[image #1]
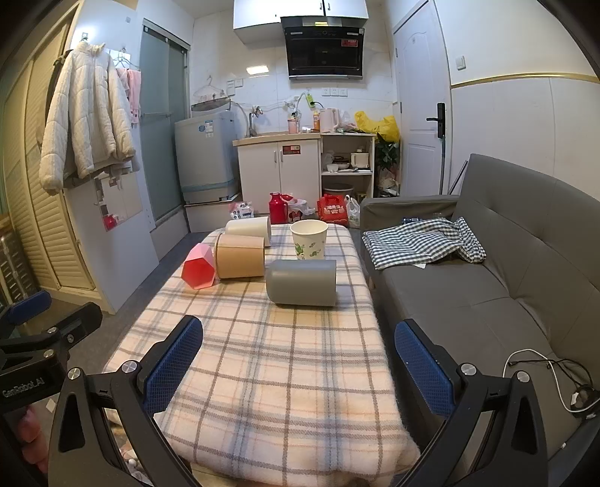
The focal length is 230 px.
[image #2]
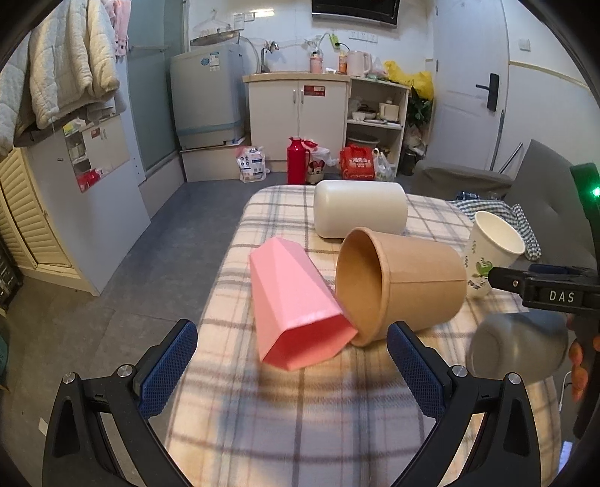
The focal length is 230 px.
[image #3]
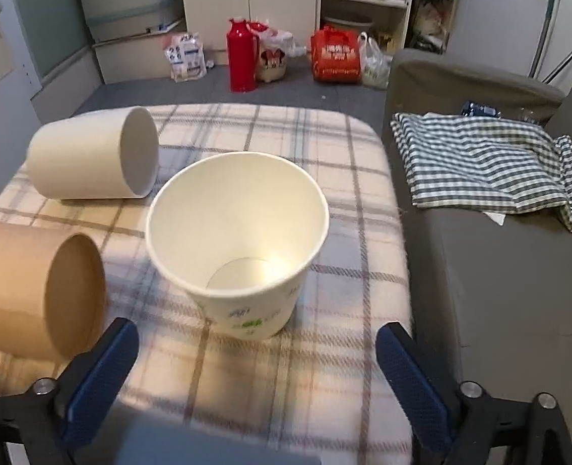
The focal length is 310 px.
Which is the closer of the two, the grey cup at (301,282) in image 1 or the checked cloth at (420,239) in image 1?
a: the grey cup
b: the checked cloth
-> a
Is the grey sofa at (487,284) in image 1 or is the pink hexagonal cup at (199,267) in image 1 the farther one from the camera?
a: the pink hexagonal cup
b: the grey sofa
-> b
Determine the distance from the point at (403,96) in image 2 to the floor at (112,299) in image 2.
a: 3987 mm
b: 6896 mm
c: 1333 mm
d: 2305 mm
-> d
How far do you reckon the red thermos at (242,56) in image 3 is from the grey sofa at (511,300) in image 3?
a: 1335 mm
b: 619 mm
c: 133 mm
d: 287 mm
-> a
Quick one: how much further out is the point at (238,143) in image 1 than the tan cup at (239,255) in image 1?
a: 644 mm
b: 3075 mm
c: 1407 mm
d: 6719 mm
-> c
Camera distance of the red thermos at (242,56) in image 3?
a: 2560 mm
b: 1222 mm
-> b
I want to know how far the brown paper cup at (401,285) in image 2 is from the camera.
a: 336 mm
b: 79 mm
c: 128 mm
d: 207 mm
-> c
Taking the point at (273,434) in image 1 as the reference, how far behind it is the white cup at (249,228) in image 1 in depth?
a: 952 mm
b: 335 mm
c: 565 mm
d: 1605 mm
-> b
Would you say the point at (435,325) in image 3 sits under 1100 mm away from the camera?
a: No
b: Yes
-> b
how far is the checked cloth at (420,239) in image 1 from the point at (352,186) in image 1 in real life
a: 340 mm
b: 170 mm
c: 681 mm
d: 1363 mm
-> d
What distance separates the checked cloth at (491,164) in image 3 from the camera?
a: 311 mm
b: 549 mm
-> b
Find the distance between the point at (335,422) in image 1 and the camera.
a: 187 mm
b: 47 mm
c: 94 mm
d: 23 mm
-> a
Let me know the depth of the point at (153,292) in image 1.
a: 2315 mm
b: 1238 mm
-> b
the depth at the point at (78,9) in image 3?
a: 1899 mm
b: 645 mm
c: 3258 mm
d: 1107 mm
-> d
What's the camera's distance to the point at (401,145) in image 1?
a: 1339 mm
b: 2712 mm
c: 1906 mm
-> c
